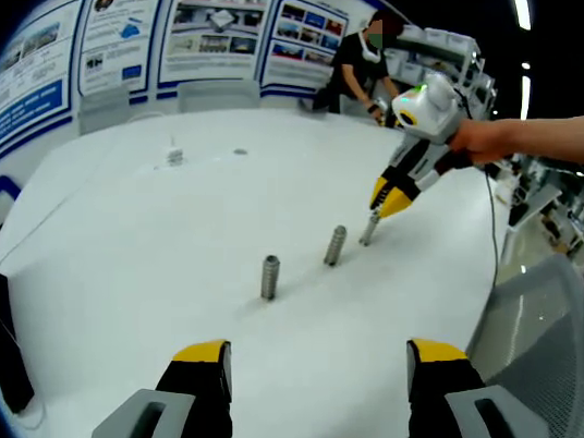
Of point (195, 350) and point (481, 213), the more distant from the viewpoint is point (481, 213).
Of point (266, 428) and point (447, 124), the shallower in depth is point (266, 428).
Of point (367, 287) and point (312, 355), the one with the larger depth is point (367, 287).
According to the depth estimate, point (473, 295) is 0.272 m from the camera.
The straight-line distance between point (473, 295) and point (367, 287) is 0.199 m.
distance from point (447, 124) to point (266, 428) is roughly 0.360 m
